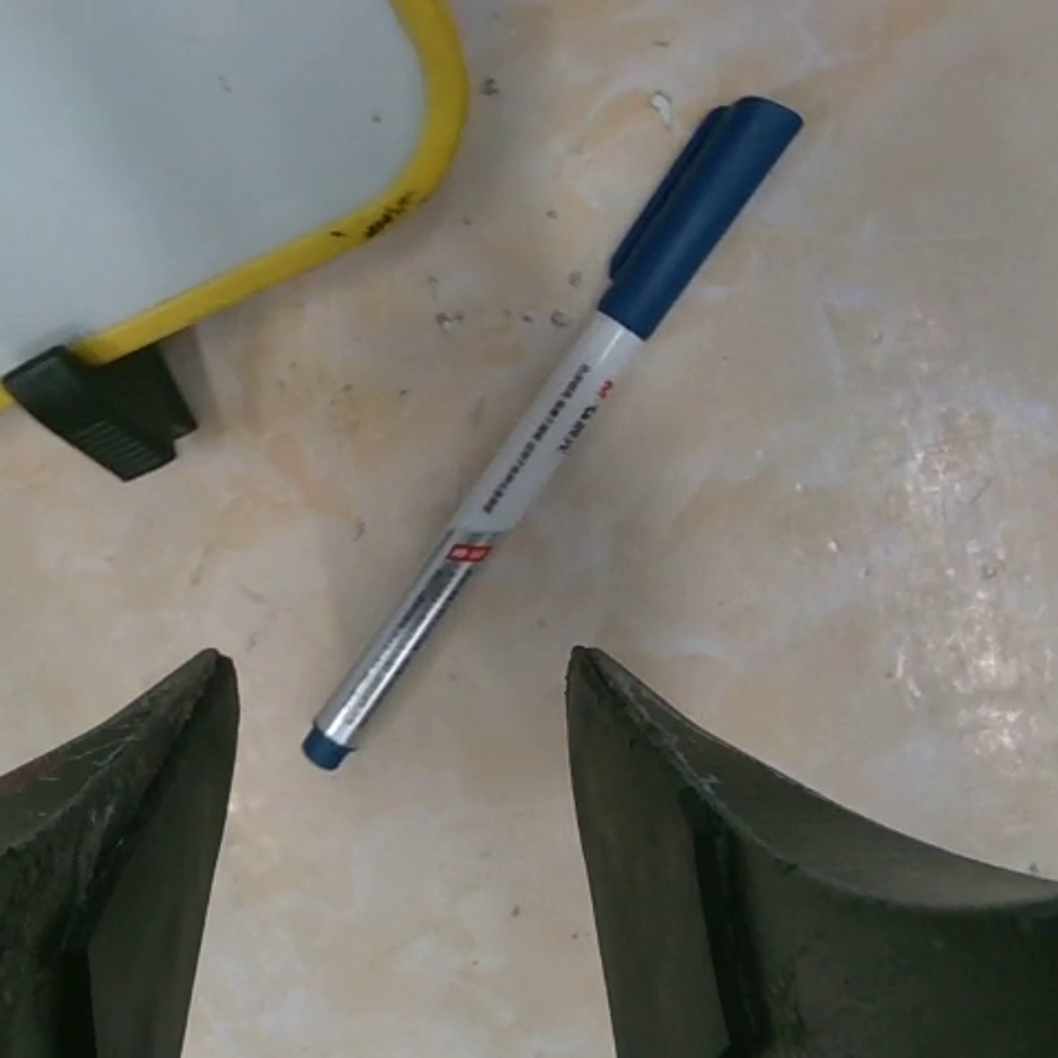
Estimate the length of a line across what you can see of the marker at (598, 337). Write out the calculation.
Physical span ≈ 14.2 cm
Endpoints: (304, 750), (768, 101)
Apparent span = √((768 - 304)² + (750 - 101)²) = 798 px
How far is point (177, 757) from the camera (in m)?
0.107
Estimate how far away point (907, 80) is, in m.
0.154
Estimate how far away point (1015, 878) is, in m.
0.069
